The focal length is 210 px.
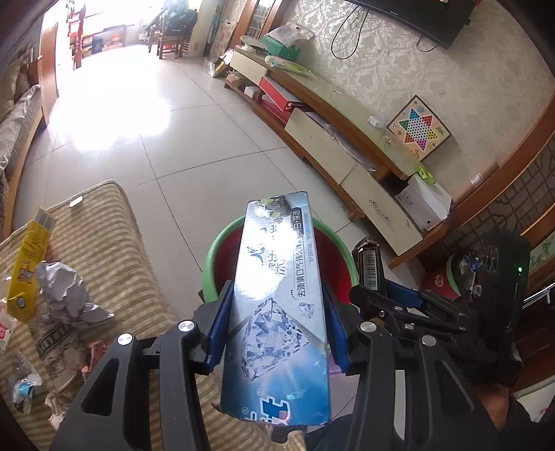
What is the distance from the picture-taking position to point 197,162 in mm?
935

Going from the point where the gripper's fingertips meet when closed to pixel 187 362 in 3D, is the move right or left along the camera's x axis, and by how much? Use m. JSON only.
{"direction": "left", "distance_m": 0.031}

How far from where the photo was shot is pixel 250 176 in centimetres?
100.2

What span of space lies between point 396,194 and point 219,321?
1.037 metres

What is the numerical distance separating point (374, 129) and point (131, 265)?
3.701 feet

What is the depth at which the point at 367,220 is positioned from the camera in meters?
1.144

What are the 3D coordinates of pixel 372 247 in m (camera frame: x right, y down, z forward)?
(0.080, 0.011, 0.168)

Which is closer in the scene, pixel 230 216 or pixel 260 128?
pixel 230 216

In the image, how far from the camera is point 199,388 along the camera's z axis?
0.169 meters

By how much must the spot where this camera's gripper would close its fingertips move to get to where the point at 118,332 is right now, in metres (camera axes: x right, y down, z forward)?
(-0.173, 0.071, 0.033)

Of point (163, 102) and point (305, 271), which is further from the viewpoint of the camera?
point (163, 102)

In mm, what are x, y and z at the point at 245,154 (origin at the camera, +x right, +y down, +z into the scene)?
(-176, -421, 1075)

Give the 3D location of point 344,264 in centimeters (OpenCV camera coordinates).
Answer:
(11.7, 5.4, 36.1)

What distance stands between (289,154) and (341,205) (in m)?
0.428

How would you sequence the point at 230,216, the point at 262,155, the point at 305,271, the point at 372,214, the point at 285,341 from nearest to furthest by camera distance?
the point at 285,341 < the point at 305,271 < the point at 230,216 < the point at 372,214 < the point at 262,155

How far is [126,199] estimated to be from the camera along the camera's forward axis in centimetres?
28.6

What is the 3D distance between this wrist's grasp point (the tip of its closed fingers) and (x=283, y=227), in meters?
0.039

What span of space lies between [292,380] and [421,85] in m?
1.395

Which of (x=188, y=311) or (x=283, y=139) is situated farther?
(x=283, y=139)

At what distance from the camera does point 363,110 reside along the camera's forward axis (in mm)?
1057

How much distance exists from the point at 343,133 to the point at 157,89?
1.470 meters

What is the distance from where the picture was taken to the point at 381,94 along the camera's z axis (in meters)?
0.990

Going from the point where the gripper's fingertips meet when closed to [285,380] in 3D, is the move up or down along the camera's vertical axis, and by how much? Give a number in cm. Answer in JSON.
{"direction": "down", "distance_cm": 2.3}

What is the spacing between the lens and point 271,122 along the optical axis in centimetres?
125.7

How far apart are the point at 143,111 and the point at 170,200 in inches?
32.63

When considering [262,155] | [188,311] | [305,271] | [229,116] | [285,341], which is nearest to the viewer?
[285,341]

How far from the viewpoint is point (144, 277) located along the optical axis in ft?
0.702
